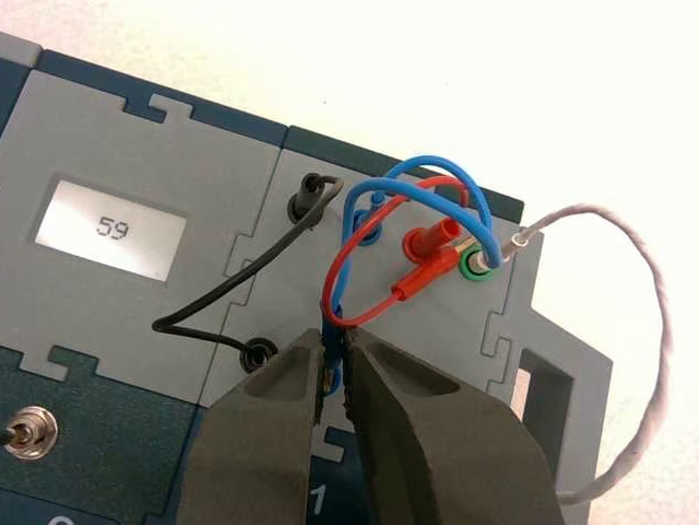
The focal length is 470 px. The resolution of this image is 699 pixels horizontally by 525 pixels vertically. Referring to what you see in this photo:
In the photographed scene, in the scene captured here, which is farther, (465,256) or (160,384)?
(465,256)

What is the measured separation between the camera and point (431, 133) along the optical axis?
288 millimetres

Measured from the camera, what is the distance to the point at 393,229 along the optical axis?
0.600 feet

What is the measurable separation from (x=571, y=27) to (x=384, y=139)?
155 millimetres

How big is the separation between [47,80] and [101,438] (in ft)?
0.441

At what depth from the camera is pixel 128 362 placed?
0.513 feet

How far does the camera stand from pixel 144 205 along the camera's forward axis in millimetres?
168

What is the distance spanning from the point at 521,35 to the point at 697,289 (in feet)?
0.625

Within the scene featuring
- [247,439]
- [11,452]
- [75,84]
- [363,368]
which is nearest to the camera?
[247,439]

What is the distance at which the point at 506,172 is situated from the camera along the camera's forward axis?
29.0cm

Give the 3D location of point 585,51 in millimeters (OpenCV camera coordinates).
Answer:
(155, -139, 319)

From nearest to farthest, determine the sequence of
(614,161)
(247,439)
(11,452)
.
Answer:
(247,439) → (11,452) → (614,161)

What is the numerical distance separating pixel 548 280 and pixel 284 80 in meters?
0.195

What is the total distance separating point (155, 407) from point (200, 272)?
0.049 m

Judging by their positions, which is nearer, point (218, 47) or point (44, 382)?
point (44, 382)

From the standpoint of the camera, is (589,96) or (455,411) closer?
(455,411)

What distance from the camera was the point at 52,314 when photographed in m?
0.154

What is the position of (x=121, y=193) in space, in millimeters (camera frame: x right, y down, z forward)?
(-85, -26, 166)

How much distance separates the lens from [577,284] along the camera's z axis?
0.278 metres

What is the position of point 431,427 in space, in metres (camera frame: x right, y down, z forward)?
(0.013, 0.027, 0.079)

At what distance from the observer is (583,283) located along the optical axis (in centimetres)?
27.9

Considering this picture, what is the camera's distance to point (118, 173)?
6.55 inches
